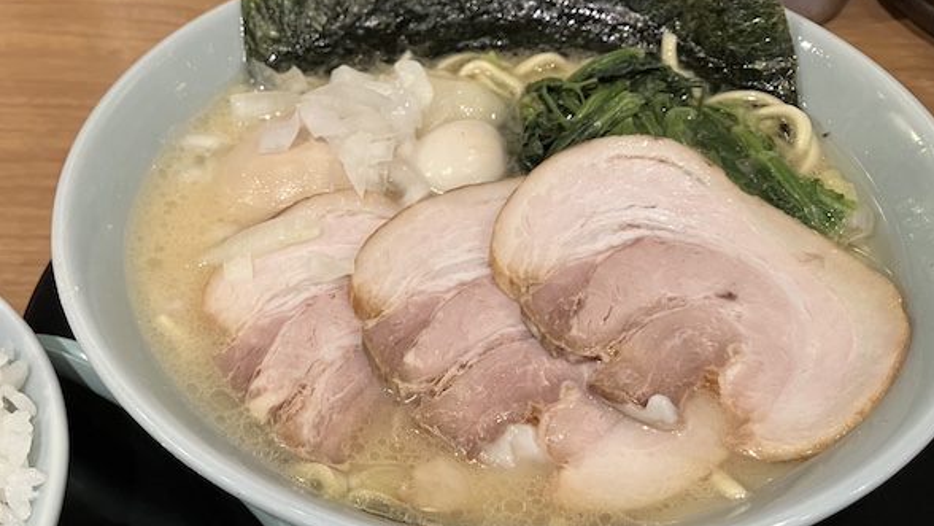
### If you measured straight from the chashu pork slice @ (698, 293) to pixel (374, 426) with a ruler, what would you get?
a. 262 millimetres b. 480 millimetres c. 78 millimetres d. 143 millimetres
c

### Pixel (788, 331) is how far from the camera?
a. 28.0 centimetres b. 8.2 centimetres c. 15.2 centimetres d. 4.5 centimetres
a

